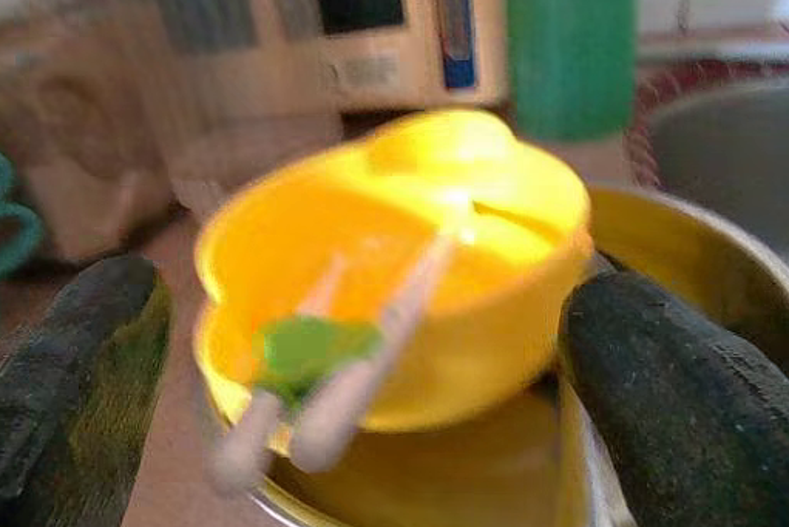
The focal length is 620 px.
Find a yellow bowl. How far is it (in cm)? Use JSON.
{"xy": [368, 201], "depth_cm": 22.4}
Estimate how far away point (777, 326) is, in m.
0.159
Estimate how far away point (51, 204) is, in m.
0.271
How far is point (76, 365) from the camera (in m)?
0.068
